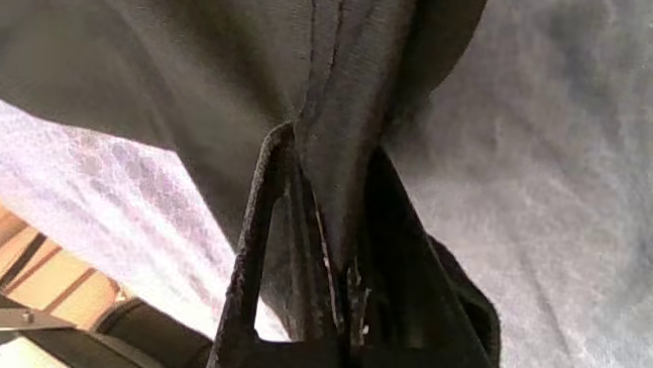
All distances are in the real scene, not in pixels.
> What is the distance between the spot at 45,81 and the spot at 635,353, measured point to point? A rough figure will do.
7 inches.
> Is the spot at 146,201 more remote from the camera than the spot at 144,344? Reply YES or NO.
NO.
> Estimate the camera's range to the spot at 636,145. A rough figure will do.
5 inches.
> What's the range from the camera to the spot at 45,81? A rough figure will do.
8 inches.
> What's the spatial distance between the spot at 636,145 and the spot at 146,201? A rough figure will do.
7 inches.
> How far does the camera sit from the spot at 570,125? A rough figure will do.
5 inches.
> What is the distance between the spot at 532,121 and the spot at 144,344, measured point to point? A rough figure will do.
21 inches.
